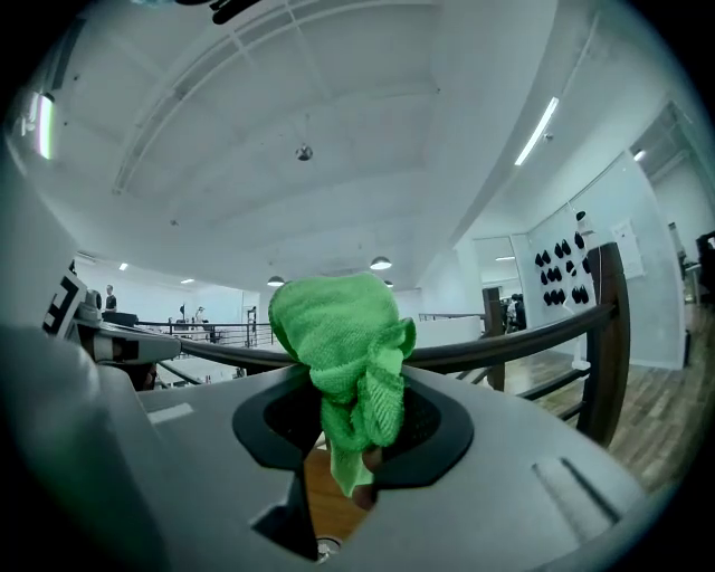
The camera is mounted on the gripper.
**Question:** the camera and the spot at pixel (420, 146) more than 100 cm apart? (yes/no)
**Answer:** yes

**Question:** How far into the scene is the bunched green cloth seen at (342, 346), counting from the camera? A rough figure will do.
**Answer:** Roughly 8 cm from the viewpoint.

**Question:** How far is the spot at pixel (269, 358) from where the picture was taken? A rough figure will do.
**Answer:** I'd say 52 cm.

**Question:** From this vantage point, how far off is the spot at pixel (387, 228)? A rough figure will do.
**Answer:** I'd say 427 cm.

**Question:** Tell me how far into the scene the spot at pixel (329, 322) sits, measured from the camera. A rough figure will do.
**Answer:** Around 8 cm.

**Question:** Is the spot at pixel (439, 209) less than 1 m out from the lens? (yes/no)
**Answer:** no

